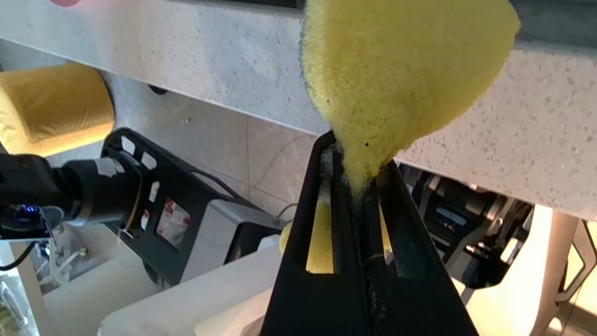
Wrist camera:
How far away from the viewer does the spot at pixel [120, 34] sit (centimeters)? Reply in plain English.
The depth of the spot at pixel [120, 34] is 51.2 cm.
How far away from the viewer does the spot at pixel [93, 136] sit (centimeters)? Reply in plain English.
The depth of the spot at pixel [93, 136] is 228.1 cm.
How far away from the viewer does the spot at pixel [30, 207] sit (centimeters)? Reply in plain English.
The depth of the spot at pixel [30, 207] is 47.1 cm.
